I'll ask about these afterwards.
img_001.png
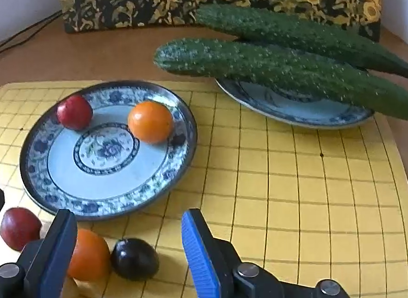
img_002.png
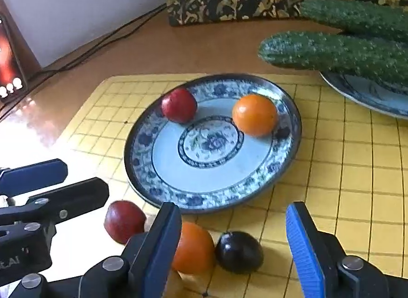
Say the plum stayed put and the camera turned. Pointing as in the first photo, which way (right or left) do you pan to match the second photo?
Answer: Left
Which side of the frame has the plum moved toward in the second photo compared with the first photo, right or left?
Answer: Right
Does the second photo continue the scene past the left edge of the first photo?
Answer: Yes
